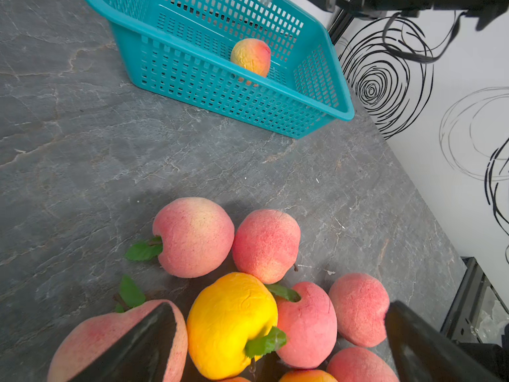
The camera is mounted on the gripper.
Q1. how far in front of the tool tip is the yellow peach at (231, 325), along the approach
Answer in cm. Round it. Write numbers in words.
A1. five centimetres

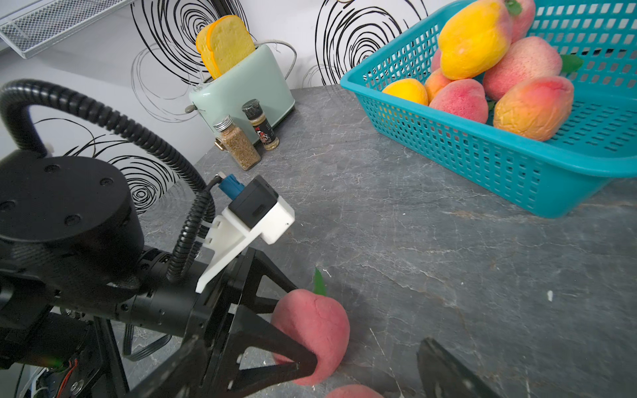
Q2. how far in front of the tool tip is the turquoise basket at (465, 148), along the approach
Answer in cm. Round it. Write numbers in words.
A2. seventeen centimetres

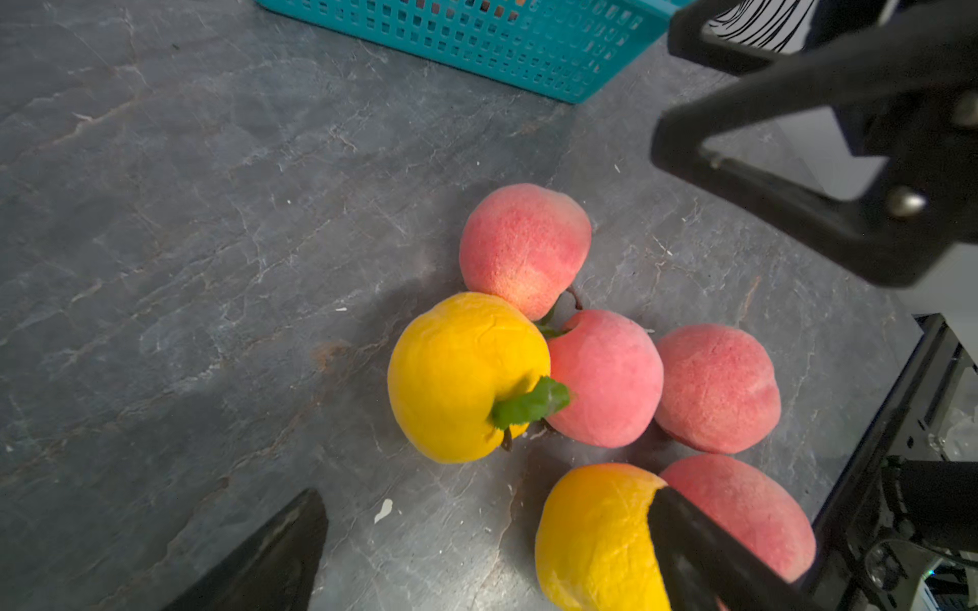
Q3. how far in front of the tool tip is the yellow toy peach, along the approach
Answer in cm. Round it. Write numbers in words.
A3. five centimetres

